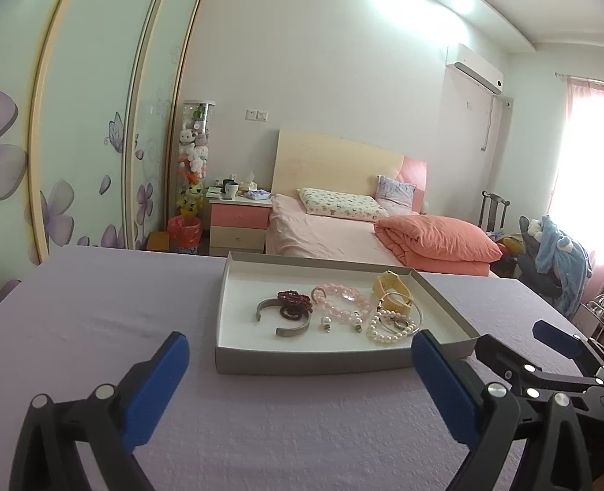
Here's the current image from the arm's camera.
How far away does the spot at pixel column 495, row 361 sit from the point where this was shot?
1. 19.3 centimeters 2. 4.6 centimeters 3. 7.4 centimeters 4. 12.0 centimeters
4. 12.0 centimeters
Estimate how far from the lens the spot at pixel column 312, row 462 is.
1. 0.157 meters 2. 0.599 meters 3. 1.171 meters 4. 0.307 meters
1. 0.157 meters
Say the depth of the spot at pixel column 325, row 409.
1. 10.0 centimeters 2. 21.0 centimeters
2. 21.0 centimeters
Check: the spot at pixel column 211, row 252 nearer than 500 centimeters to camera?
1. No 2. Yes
2. Yes
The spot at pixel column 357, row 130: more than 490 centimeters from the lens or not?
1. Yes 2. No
2. No
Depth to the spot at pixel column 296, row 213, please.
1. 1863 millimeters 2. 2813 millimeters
1. 1863 millimeters
